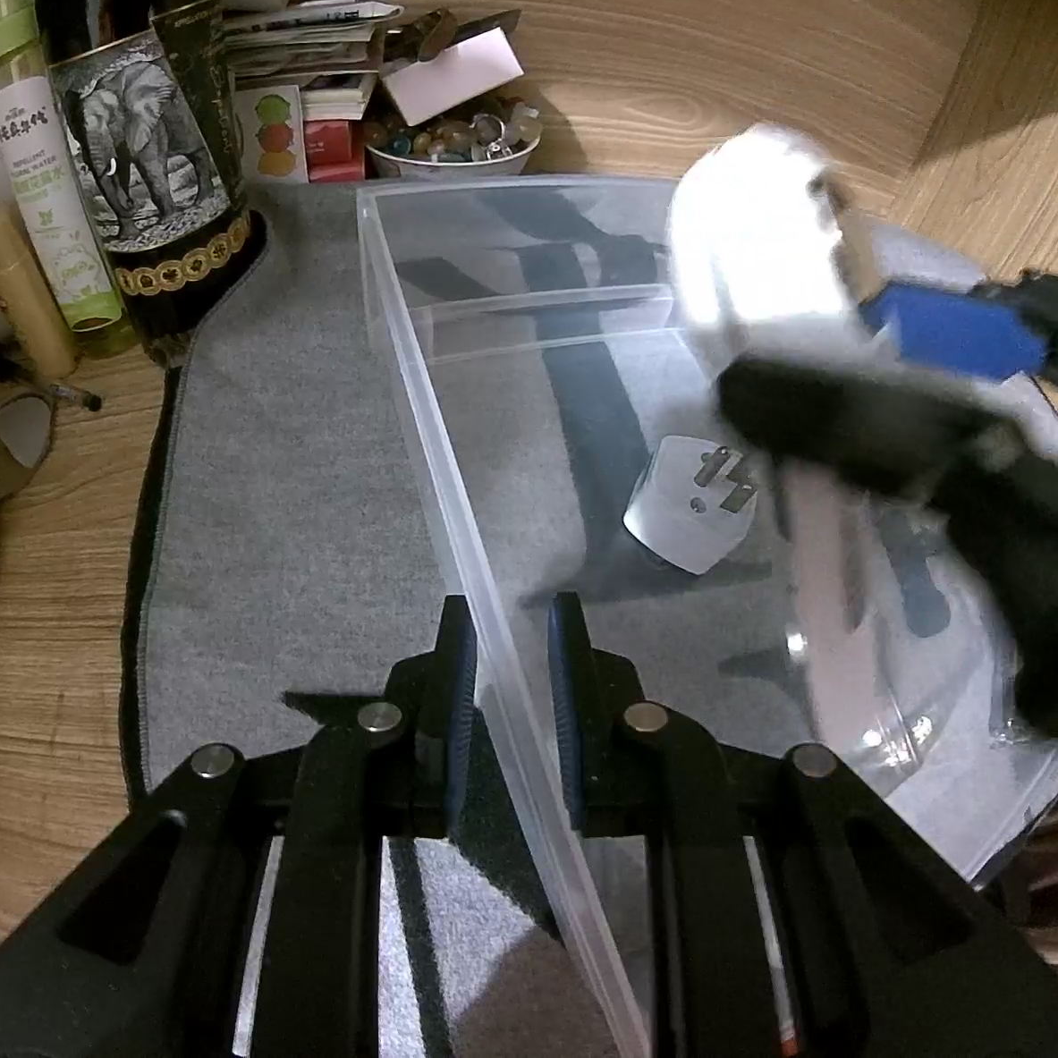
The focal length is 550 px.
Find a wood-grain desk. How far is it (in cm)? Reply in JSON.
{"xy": [739, 48], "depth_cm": 29.4}
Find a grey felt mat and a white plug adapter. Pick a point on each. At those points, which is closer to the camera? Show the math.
Grey felt mat: at (283, 469), depth ≈ 18.9 cm
White plug adapter: at (681, 513), depth ≈ 16.2 cm
Compare the depths: 16.2 < 18.9
Closer: white plug adapter
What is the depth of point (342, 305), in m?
0.229
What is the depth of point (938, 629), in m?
0.182
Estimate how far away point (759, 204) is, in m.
0.076
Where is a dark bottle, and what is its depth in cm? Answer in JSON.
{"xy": [157, 138], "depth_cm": 13.1}
